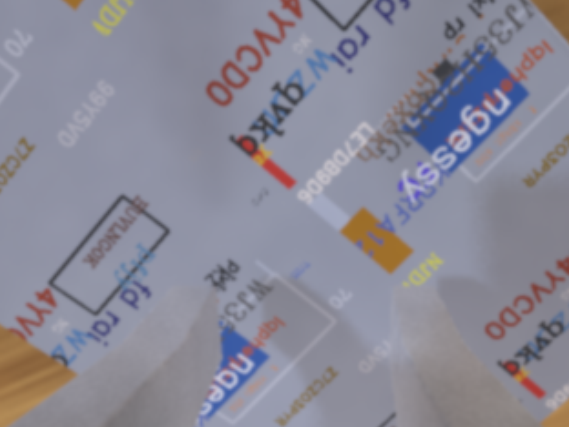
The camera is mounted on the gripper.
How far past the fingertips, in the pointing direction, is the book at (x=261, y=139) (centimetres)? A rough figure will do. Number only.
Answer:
3
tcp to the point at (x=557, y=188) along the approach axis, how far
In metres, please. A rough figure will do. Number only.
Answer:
0.03
